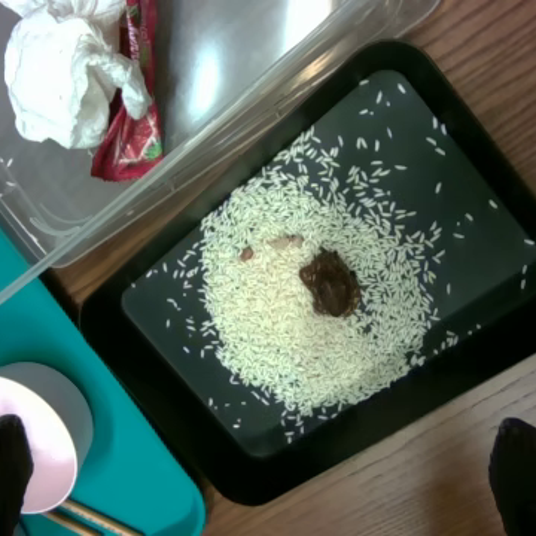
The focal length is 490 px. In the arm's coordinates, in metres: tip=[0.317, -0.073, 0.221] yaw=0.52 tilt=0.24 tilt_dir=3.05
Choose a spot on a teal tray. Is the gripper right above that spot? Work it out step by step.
Teal tray: at (134, 484)
Going straight down, the gripper lands at: (331, 221)
Error right in the image ≈ -0.153 m
Error up in the image ≈ -0.233 m
Image right, in the arm's axes = (cos(yaw), sin(yaw)) = (cos(0.52), sin(0.52)) = (0.868, 0.497)
Image up, in the arm's axes = (-sin(yaw), cos(yaw)) = (-0.497, 0.868)
Move = error right * image right + error up * image up = -0.153 * (0.868, 0.497) + (-0.233) * (-0.497, 0.868) = (-0.017, -0.278) m
Target = tip + move = (0.317, -0.073) + (-0.017, -0.278) = (0.300, -0.351) m
Distance to move = sqrt((-0.017)^2 + (-0.278)^2) = 0.279 m
Lined up (within 0.02 m)? 0.279 >= 0.02, so no
